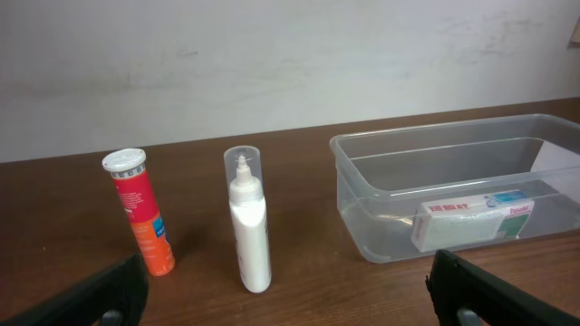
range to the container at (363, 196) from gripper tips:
19 cm
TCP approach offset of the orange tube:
15 cm
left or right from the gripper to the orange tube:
Left
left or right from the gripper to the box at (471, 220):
Right
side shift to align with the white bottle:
Left 3 cm
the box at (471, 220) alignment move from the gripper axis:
Right 18 cm and down 11 cm
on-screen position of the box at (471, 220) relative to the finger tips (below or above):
Above
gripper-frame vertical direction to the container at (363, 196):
Down
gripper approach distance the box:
17 cm
